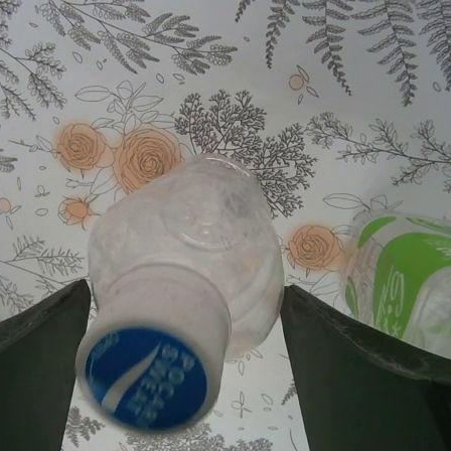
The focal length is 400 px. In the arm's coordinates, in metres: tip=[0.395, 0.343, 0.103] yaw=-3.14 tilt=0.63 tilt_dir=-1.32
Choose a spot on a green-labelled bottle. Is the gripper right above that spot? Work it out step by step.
Green-labelled bottle: at (423, 282)
Spot straight below the gripper: (183, 290)
Offset right in the image ≈ 0.081 m
Offset up in the image ≈ 0.011 m
Image right, in the arm's axes = (cos(yaw), sin(yaw)) = (cos(-3.14), sin(-3.14)) = (-1.000, -0.002)
Image up, in the arm's axes = (-sin(yaw), cos(yaw)) = (0.002, -1.000)
Move = offset right * image right + offset up * image up = 0.081 * (-1.000, -0.002) + 0.011 * (0.002, -1.000) = (-0.081, -0.011) m
Target = tip + move = (0.395, 0.343) + (-0.081, -0.011) = (0.314, 0.332) m
Length of the move = sqrt((-0.081)^2 + (-0.011)^2) = 0.082 m
Lined up (within 0.02 m)? 0.082 >= 0.02, so no
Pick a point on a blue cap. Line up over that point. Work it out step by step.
Blue cap: at (146, 378)
Spot straight below the gripper: (183, 290)
Offset right in the image ≈ 0.006 m, ignoring height (the point only appears left of the landing spot because of the viewpoint)
Offset up in the image ≈ 0.011 m, ignoring height (the point only appears below the landing spot because of the viewpoint)
Image right, in the arm's axes = (cos(yaw), sin(yaw)) = (cos(-3.14), sin(-3.14)) = (-1.000, -0.002)
Image up, in the arm's axes = (-sin(yaw), cos(yaw)) = (0.002, -1.000)
Move = offset right * image right + offset up * image up = 0.006 * (-1.000, -0.002) + 0.011 * (0.002, -1.000) = (-0.006, -0.011) m
Target = tip + move = (0.395, 0.343) + (-0.006, -0.011) = (0.389, 0.332) m
Length of the move = sqrt((-0.006)^2 + (-0.011)^2) = 0.013 m
Already lined up (within 0.02 m)? 0.013 < 0.02, so yes
